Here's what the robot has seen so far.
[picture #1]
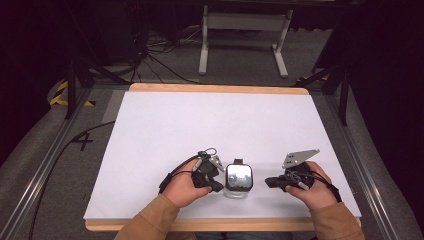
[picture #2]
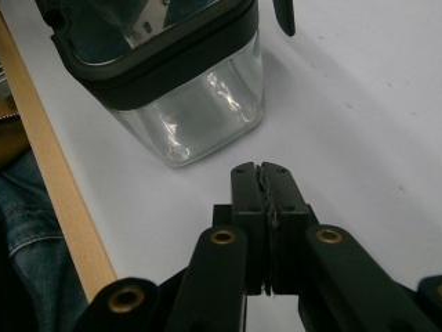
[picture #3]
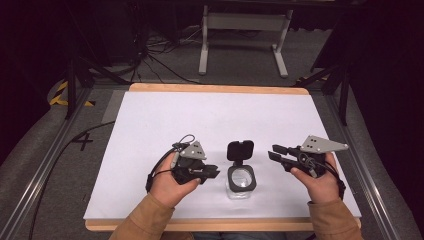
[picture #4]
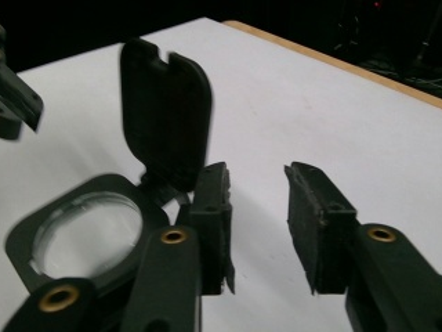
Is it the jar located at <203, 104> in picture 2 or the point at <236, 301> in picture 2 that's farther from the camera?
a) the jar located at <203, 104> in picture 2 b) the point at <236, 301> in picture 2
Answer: a
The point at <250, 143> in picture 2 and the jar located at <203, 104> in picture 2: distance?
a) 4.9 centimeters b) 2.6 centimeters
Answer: a
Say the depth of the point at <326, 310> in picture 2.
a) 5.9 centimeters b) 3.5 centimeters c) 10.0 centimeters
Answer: a
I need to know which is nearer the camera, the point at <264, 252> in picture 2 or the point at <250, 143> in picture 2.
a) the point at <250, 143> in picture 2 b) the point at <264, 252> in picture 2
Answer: b
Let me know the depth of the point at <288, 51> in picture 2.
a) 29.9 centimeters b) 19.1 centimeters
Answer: b
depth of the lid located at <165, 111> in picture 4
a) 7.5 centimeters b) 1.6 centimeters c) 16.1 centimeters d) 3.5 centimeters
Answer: c
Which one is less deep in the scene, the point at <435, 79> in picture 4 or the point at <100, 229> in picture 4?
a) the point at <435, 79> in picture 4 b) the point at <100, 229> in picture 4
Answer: b
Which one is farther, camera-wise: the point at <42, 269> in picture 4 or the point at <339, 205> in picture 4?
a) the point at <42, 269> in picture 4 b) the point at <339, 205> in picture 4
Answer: a
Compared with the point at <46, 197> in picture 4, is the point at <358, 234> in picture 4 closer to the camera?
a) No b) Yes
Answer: b
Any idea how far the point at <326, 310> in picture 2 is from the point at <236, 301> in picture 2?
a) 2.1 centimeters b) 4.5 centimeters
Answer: a
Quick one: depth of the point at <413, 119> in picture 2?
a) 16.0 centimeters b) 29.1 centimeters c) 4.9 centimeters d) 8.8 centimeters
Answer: a
